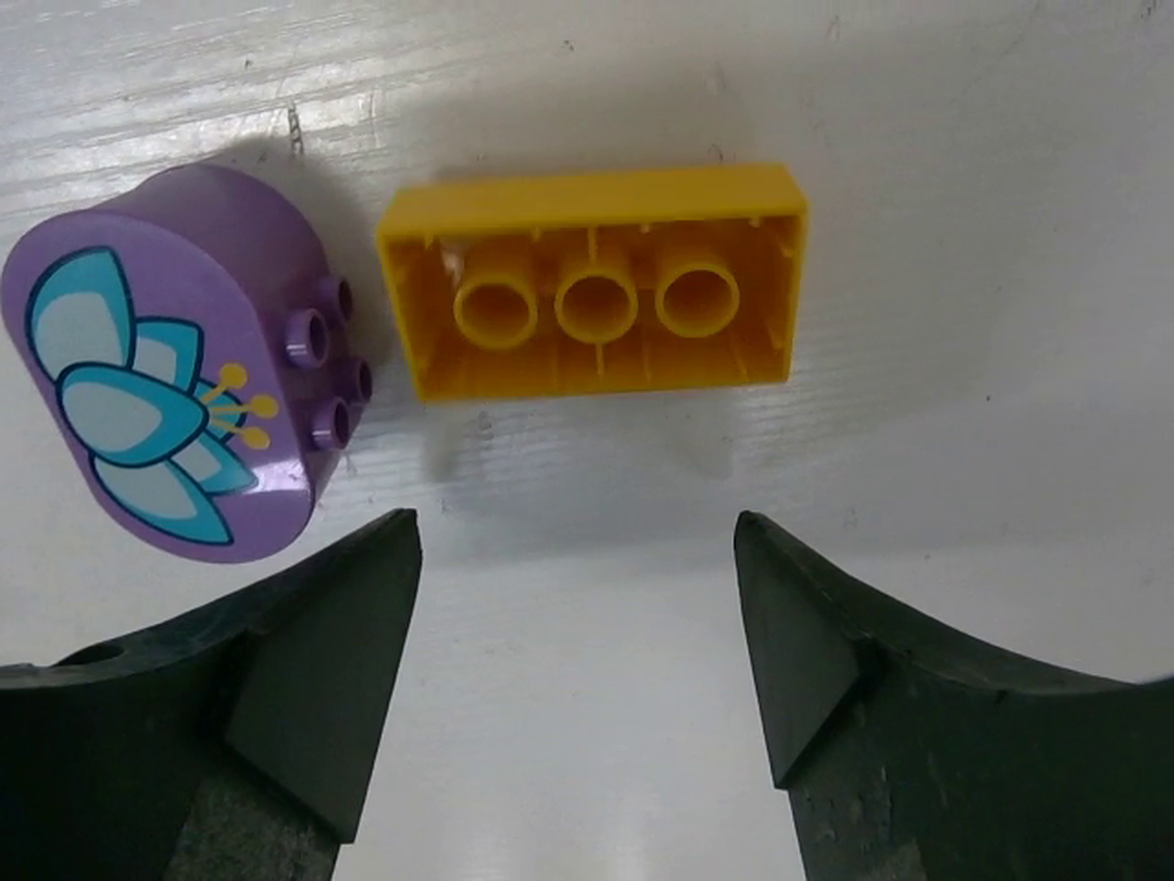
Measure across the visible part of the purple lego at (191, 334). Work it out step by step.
Physical size ≈ 6.0 cm
Edges: (120, 196), (296, 537)
Size in pixels = √((296 - 120)² + (537 - 196)²) = 384 px
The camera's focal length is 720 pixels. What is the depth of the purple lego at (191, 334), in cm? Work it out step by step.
Distance from the camera = focal length · physical size / size in pixels = 720 · 6.0 / 384 = 11.2 cm
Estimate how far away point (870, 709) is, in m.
0.074
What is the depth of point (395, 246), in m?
0.112
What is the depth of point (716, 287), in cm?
12.0
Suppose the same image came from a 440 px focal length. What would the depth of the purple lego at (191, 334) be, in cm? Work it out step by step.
Distance from the camera = focal length · physical size / size in pixels = 440 · 6.0 / 384 = 6.9 cm
